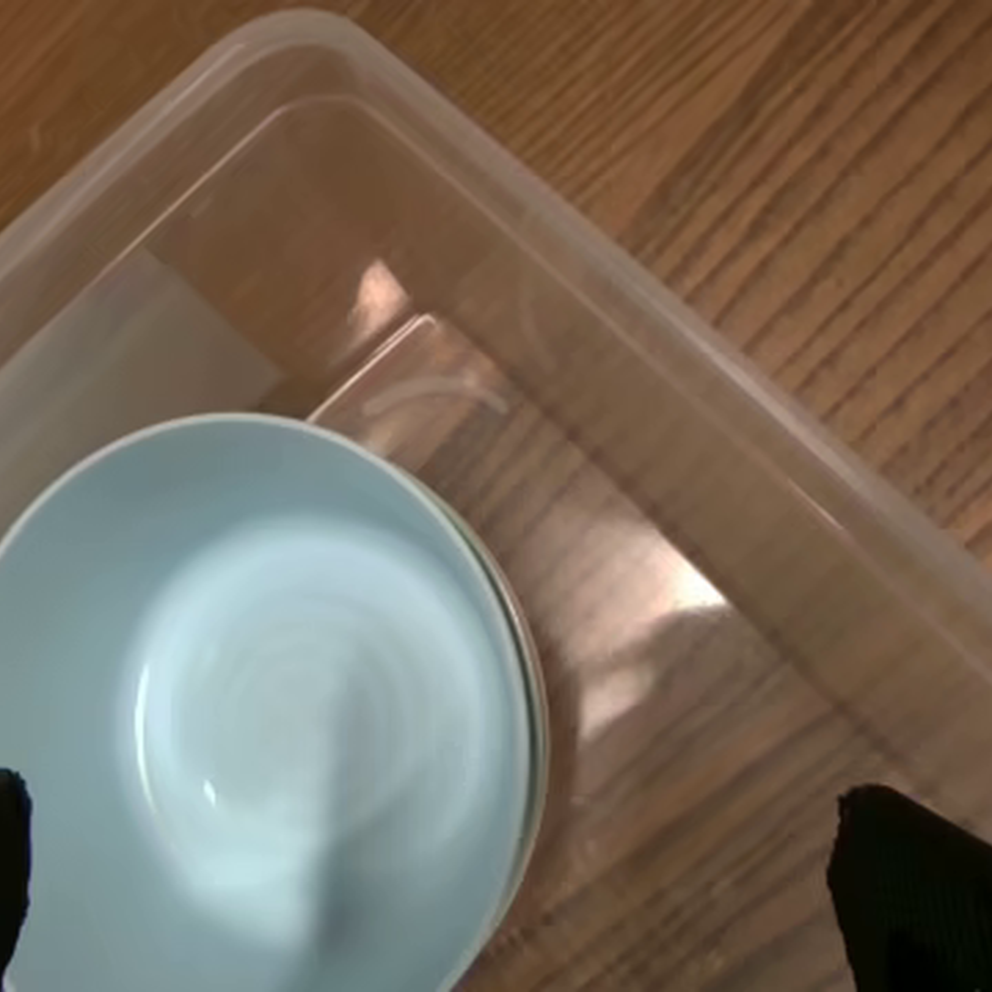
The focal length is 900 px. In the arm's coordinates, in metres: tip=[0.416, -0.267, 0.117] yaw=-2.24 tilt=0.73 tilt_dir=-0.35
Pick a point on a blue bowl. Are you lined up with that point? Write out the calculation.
Blue bowl: pixel (235, 676)
Going straight down, the gripper lands at: (529, 775)
Gap right in the picture ≈ -0.076 m
Gap up in the picture ≈ 0.017 m
Picture right, in the arm's axes = (cos(yaw), sin(yaw)) = (cos(-2.24), sin(-2.24)) = (-0.620, -0.784)
Picture up, in the arm's axes = (-sin(yaw), cos(yaw)) = (0.784, -0.620)
Move = gap right × picture right + gap up × picture up = -0.076 × (-0.620, -0.784) + 0.017 × (0.784, -0.620) = (0.060, 0.049) m
New position = tip + move = (0.416, -0.267) + (0.060, 0.049) = (0.476, -0.218) m
Distance to move = √(0.060² + 0.049²) = 0.077 m
Lined up (within 0.02 m)? 0.077 ≥ 0.02, so no
